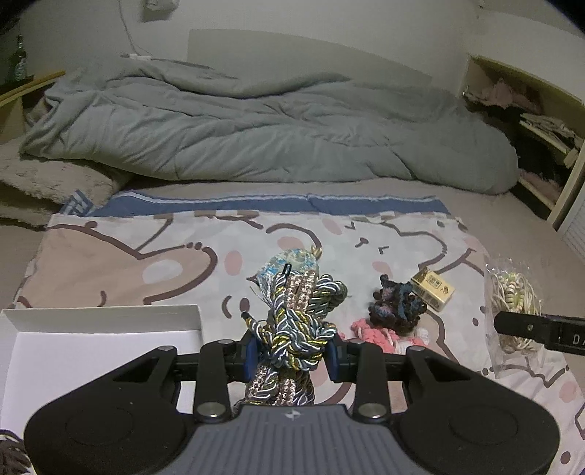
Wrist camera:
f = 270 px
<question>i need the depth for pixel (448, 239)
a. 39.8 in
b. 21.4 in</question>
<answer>b</answer>
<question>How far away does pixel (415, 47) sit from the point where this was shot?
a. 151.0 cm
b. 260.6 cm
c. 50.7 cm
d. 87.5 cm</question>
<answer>d</answer>
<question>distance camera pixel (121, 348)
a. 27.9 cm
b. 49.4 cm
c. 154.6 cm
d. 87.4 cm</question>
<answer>a</answer>
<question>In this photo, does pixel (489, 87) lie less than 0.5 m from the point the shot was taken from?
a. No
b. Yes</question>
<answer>a</answer>
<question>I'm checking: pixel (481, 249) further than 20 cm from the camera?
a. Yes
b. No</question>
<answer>a</answer>
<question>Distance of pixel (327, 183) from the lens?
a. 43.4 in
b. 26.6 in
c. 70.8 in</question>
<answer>b</answer>
